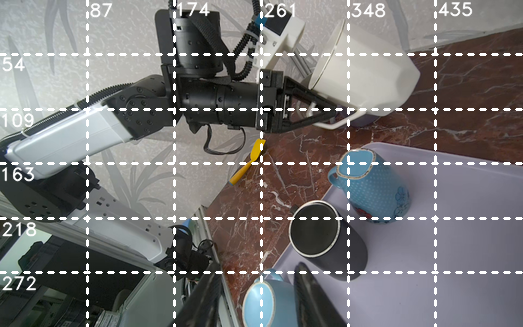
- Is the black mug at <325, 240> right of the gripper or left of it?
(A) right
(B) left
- (A) right
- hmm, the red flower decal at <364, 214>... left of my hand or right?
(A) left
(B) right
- (B) right
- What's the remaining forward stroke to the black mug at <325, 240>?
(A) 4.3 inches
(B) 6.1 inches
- (A) 4.3 inches
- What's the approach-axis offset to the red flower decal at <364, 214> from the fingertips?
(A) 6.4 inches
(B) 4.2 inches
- (A) 6.4 inches
